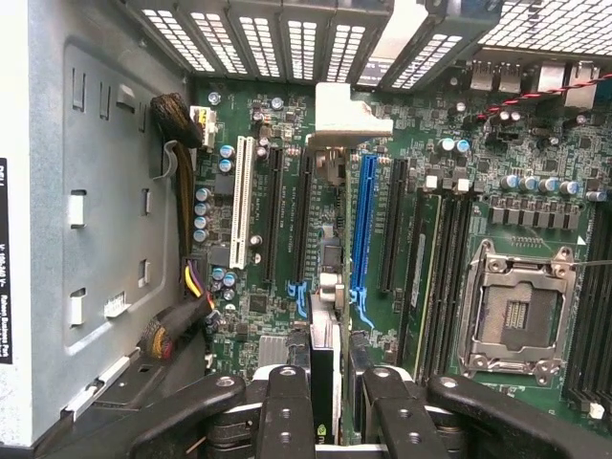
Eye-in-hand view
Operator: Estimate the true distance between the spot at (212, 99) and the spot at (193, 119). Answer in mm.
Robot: 31
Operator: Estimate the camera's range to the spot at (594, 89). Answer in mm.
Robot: 220
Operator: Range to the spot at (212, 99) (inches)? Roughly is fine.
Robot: 10
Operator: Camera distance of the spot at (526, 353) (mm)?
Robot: 264
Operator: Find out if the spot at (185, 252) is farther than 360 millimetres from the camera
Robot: No.
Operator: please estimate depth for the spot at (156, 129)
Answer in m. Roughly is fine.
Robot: 0.20
